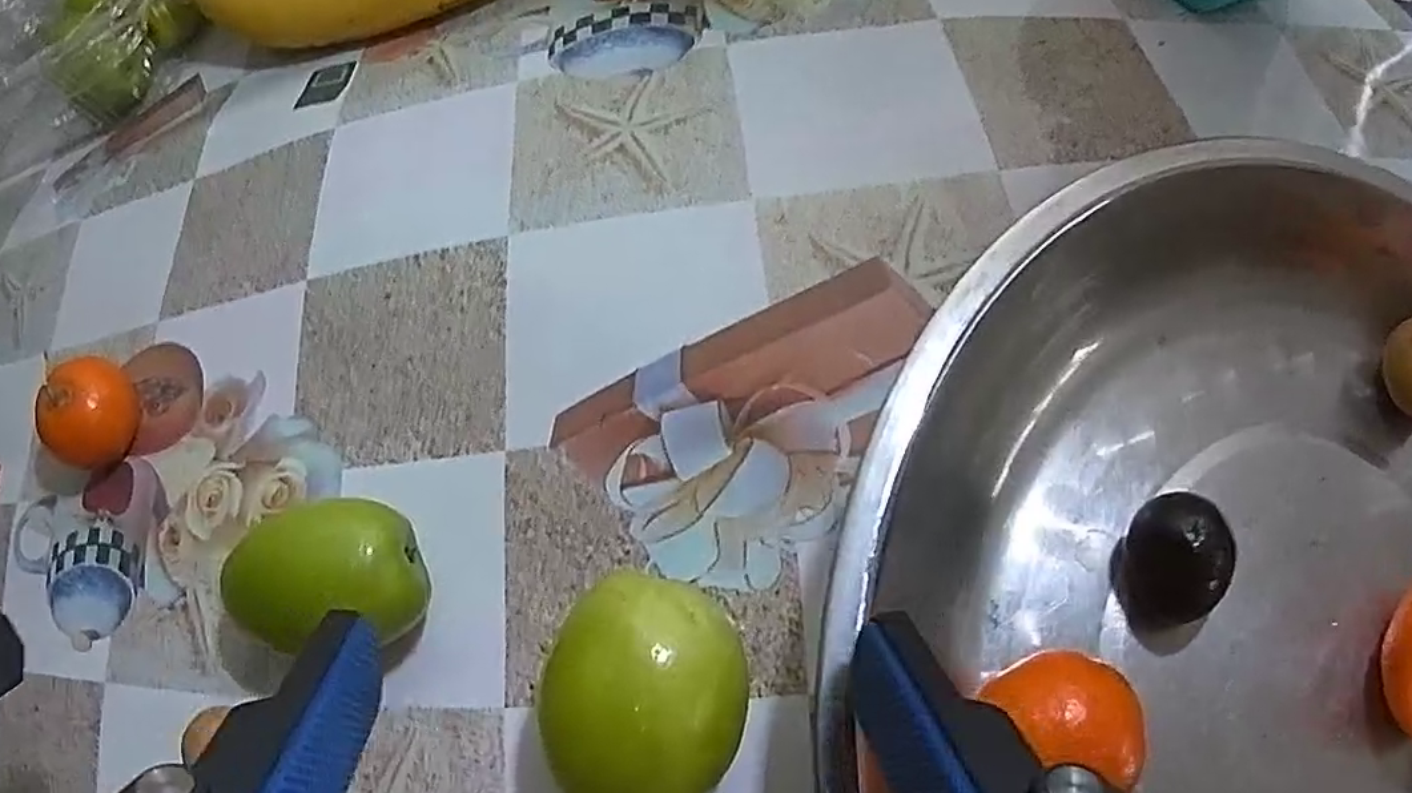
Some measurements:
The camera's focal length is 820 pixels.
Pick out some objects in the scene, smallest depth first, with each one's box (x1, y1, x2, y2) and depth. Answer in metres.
1. orange fruit: [974, 649, 1146, 793], 0.117 m
2. black fruit: [1117, 491, 1236, 629], 0.129 m
3. green fruit: [220, 498, 431, 653], 0.165 m
4. orange fruit: [35, 357, 141, 471], 0.217 m

